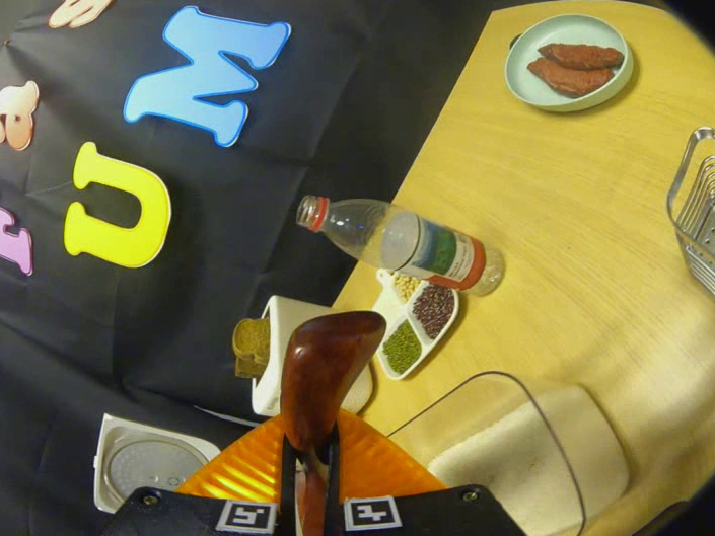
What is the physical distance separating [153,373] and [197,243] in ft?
1.982

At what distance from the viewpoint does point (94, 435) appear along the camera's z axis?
730 mm

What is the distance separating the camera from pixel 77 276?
71.9 centimetres

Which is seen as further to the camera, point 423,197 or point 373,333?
point 423,197

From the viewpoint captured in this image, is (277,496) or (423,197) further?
(423,197)

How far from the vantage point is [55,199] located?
59.9cm

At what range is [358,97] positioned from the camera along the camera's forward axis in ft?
2.088

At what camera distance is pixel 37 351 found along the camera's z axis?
80.2 centimetres

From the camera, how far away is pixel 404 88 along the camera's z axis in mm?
634

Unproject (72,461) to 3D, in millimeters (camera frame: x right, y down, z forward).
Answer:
(-925, 763, 584)

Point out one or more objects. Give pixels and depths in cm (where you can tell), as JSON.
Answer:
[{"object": "wooden table", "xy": [571, 186], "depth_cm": 28.0}, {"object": "wooden spoon", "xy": [322, 360], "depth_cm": 9.2}, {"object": "white chopstick holder", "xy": [279, 350]}, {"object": "plastic bottle", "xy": [409, 243], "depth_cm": 28.8}]

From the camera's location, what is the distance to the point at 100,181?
2.003 feet

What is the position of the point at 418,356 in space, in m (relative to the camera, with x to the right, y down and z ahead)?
(0.084, 0.131, 0.418)

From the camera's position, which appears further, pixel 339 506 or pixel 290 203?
pixel 290 203

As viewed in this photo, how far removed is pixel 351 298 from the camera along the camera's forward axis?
2.338 ft

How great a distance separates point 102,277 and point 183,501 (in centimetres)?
96.8

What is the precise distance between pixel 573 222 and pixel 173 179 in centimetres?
77.9

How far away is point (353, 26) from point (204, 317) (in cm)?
94.9
